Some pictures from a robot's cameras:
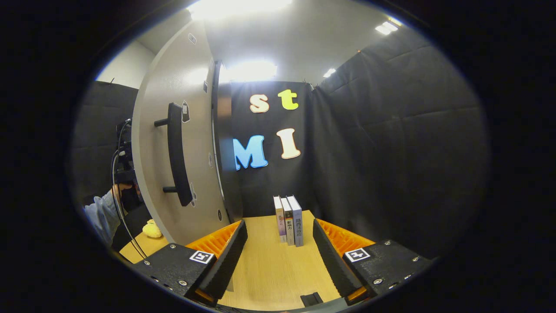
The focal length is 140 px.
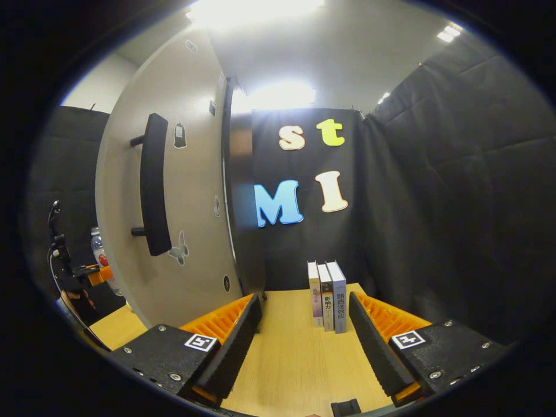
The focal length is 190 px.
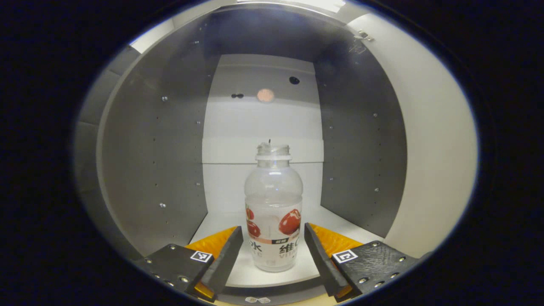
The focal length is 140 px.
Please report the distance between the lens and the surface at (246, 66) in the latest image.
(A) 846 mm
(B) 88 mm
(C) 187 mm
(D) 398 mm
D
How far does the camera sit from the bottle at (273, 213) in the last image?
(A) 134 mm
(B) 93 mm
A
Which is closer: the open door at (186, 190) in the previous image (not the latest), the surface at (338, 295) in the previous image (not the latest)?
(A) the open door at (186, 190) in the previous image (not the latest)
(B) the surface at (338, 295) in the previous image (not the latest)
A
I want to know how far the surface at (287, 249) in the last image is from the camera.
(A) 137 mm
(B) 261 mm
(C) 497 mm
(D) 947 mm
A
